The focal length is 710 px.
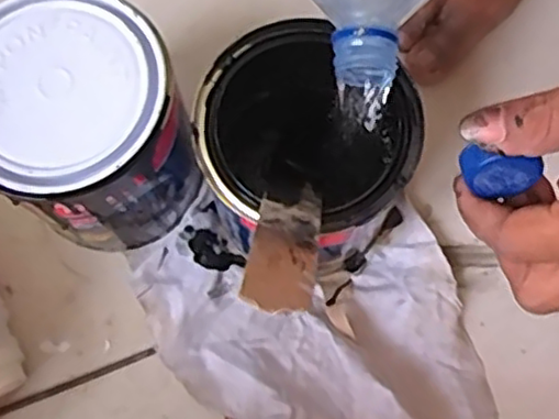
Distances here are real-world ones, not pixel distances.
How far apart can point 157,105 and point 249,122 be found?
0.328ft

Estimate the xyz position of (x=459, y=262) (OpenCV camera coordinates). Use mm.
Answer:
(113, 33, 448)

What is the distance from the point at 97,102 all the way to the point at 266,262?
123 millimetres

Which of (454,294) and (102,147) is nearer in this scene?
(102,147)

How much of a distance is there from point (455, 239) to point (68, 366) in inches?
9.78

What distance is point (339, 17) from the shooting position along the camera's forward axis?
33.7 cm

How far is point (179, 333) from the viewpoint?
1.400 feet

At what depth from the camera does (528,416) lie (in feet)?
1.394

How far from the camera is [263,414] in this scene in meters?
0.415

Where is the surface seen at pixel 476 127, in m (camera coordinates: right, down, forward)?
(0.074, -0.031, 0.267)

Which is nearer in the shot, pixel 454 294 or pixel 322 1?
pixel 322 1

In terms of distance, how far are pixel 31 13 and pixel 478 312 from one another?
306 millimetres

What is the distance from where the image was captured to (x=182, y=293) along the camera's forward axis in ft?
1.410

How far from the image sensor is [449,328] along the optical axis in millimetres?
430

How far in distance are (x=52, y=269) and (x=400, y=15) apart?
0.263 meters

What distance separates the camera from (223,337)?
437mm

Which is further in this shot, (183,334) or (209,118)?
(183,334)

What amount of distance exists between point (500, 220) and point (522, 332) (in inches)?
7.22

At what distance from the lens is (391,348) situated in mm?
439

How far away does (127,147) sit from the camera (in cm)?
33.3

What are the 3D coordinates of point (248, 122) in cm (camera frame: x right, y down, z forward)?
(-1.8, -5.2, 42.9)
